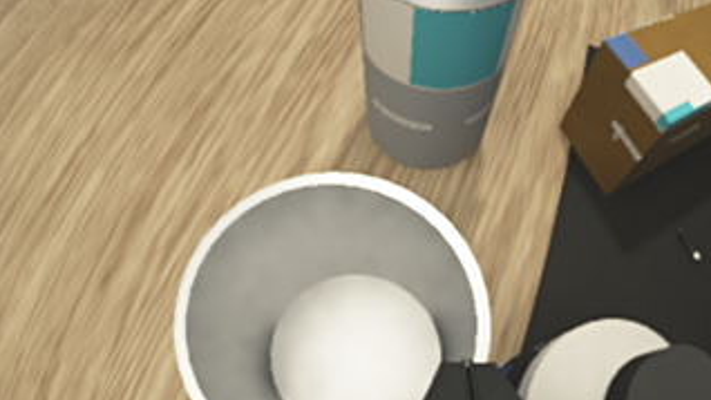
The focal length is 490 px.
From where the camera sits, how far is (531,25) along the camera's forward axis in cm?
29.4

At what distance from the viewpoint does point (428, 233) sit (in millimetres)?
142

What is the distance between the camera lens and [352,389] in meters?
0.209

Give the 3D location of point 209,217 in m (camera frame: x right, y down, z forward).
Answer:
(-0.078, 0.010, 0.253)

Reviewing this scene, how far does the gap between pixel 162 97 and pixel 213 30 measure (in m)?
0.060

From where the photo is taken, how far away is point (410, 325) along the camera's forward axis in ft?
0.720

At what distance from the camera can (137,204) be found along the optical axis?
0.849ft

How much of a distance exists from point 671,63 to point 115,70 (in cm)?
33.3

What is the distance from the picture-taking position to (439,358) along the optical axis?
21.2 centimetres

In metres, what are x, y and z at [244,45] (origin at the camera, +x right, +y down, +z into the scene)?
(-0.073, -0.099, 0.300)

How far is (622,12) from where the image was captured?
0.297m

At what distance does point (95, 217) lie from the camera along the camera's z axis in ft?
0.844

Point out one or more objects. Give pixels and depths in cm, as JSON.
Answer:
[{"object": "can", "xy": [437, 27], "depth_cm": 15.5}, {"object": "mug", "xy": [320, 331], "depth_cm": 22.1}, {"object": "box", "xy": [662, 90], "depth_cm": 17.7}]
